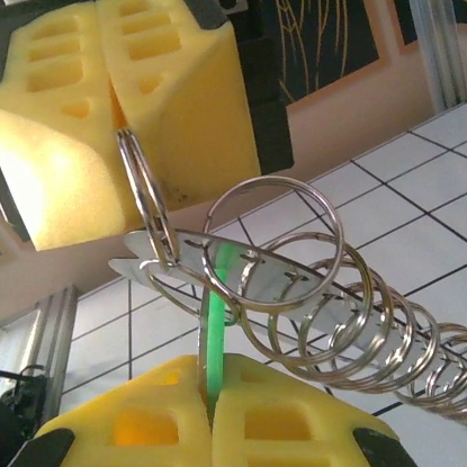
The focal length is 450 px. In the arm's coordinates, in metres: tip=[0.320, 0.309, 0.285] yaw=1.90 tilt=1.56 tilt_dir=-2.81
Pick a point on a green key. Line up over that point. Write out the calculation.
Green key: at (212, 315)
Going straight down, the gripper lands at: (212, 382)
Error right in the image ≈ 0.008 m
Error up in the image ≈ -0.005 m (measured parallel to the ground, though from here the point appears above the landing spot)
Image right, in the arm's axes = (cos(yaw), sin(yaw)) = (cos(1.90), sin(1.90)) = (-0.323, 0.946)
Image up, in the arm's axes = (-sin(yaw), cos(yaw)) = (-0.946, -0.323)
Move = error right × image right + error up × image up = 0.008 × (-0.323, 0.946) + (-0.005) × (-0.946, -0.323) = (0.002, 0.009) m
Goal = tip + move = (0.320, 0.309) + (0.002, 0.009) = (0.322, 0.318) m
Distance to move = √(0.002² + 0.009²) = 0.009 m
Lined up before moving (within 0.02 m)? 0.009 < 0.02, so yes
